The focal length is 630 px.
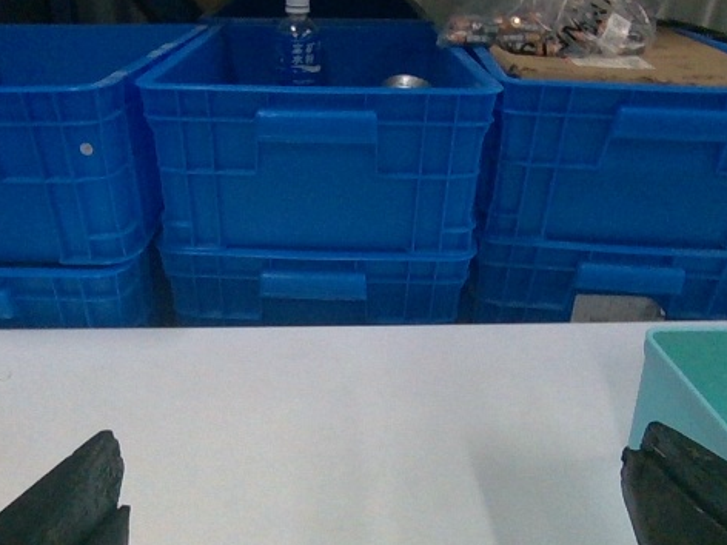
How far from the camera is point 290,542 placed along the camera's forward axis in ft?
1.228

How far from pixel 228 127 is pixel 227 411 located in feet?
0.806

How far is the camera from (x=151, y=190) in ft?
1.960

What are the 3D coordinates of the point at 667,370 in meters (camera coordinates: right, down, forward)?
(0.180, 0.059, 0.378)

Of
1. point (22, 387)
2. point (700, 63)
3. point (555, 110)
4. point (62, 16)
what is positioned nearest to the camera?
point (22, 387)

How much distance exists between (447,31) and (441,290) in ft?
1.090

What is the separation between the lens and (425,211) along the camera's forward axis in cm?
59.4

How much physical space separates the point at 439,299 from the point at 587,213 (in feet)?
0.557

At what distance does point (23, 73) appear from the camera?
835 millimetres

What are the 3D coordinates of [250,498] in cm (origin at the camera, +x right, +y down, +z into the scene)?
(-7.5, 15.0, 40.4)

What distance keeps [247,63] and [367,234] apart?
430mm

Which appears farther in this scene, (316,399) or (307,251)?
(307,251)

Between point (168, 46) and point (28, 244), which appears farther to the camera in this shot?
point (168, 46)

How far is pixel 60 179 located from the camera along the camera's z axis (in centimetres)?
51.7

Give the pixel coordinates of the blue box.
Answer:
(704, 374)

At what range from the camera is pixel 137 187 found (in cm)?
56.9

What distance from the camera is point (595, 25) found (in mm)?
779

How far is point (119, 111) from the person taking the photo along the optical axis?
0.522 meters
